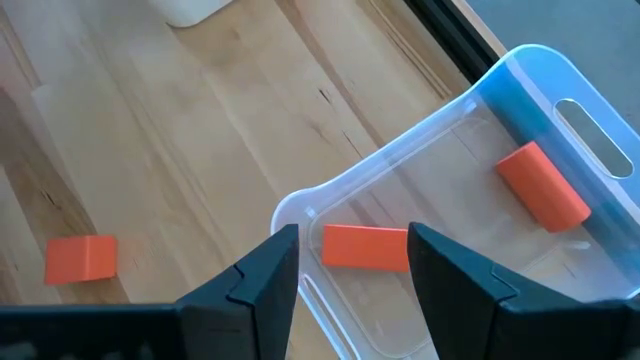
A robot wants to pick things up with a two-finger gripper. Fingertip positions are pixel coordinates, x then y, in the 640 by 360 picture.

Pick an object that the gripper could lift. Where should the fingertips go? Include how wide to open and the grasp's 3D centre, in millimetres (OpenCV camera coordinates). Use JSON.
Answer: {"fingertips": [[87, 295], [92, 224]], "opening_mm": 53, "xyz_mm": [-179, 60, 245]}

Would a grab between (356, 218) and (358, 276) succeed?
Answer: Yes

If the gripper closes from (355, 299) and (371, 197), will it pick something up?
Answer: Yes

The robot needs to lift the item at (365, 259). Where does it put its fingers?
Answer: [[360, 213], [360, 281]]

